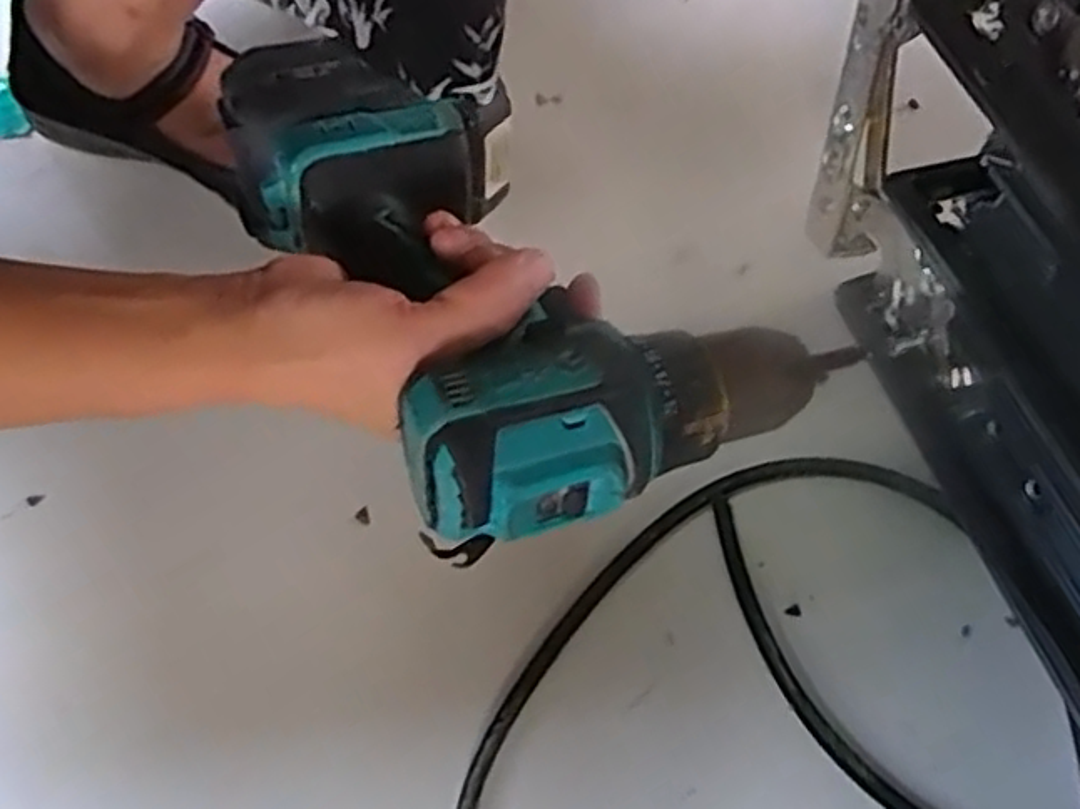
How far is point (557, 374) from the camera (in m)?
0.34
